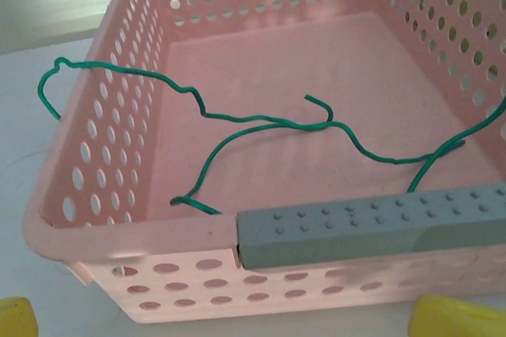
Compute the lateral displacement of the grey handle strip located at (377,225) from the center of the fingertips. right 1.5 inches
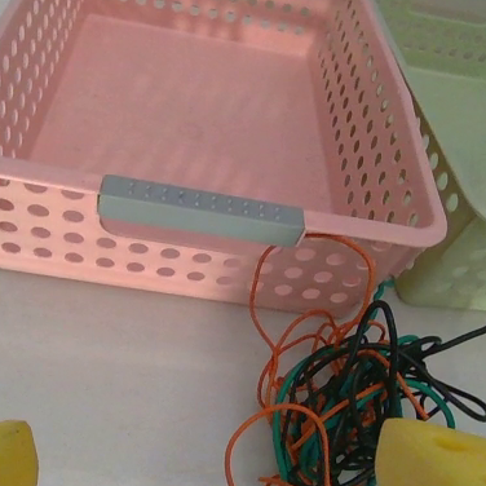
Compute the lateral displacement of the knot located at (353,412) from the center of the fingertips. right 2.2 inches
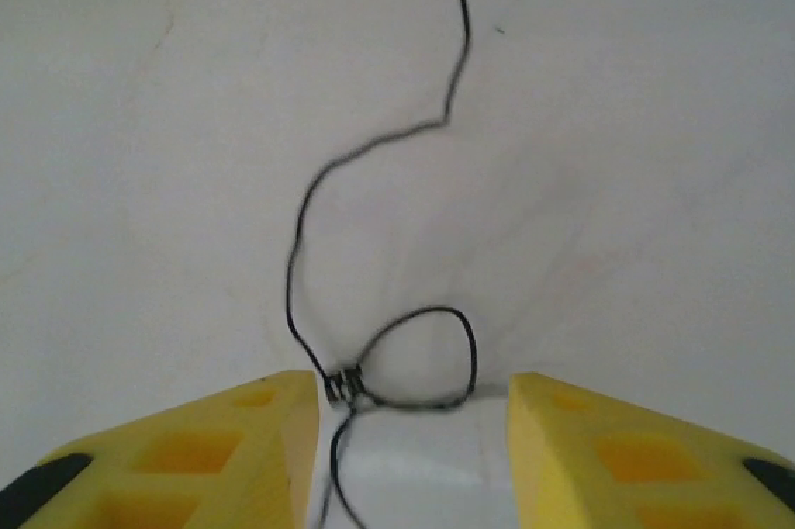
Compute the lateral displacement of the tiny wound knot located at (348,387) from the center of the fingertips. left 0.8 inches
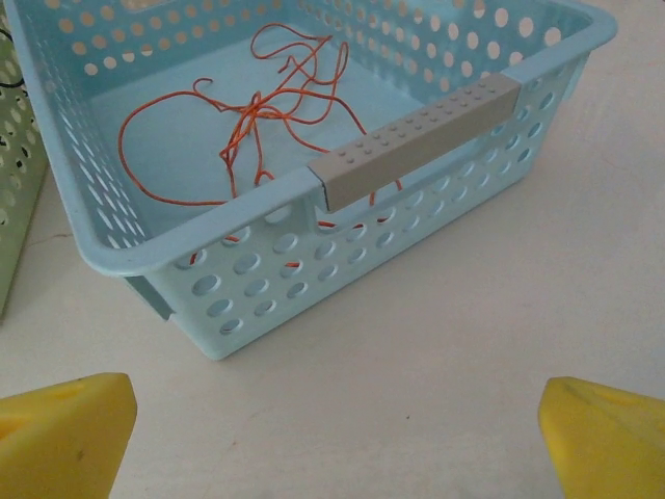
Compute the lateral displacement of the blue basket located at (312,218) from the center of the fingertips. left 0.3 inches
